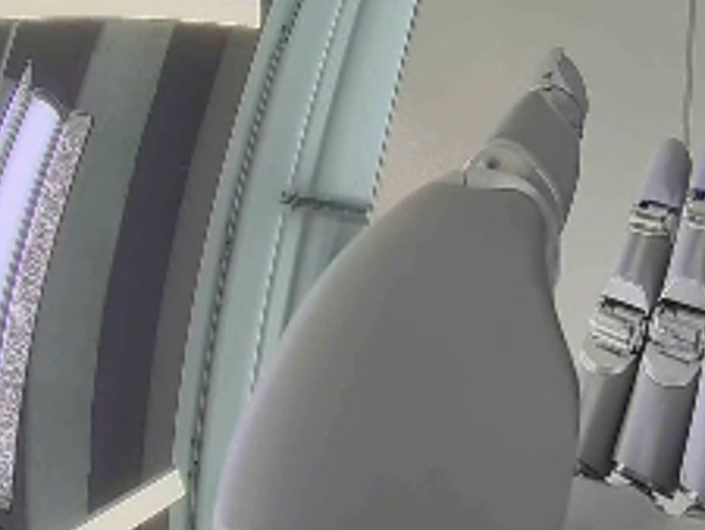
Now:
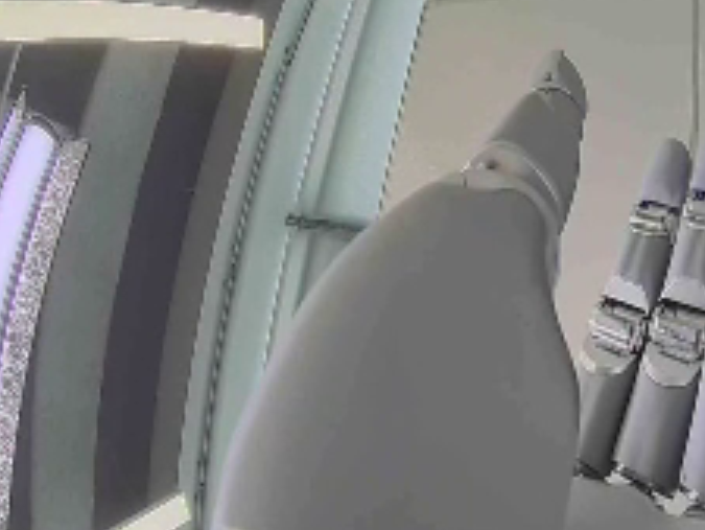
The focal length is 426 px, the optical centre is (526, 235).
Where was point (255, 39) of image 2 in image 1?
[251, 17]
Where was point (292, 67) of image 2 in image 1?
[289, 44]
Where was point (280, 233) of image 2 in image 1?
[274, 214]
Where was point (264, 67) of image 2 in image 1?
[261, 43]
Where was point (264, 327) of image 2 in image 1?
[258, 305]
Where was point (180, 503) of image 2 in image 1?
[173, 480]
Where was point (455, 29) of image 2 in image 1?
[452, 11]
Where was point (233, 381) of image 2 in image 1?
[227, 358]
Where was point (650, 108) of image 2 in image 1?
[643, 93]
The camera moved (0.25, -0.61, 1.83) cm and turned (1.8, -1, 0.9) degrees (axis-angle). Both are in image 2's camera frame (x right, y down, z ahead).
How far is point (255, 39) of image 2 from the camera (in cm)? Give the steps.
Same point in image 1: (251, 17)
Lens distortion: too large to triangulate
Depth by eye ≈ 139.2 cm
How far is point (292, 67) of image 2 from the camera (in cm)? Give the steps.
Same point in image 1: (289, 44)
Lens distortion: too large to triangulate
Depth by eye ≈ 172.7 cm
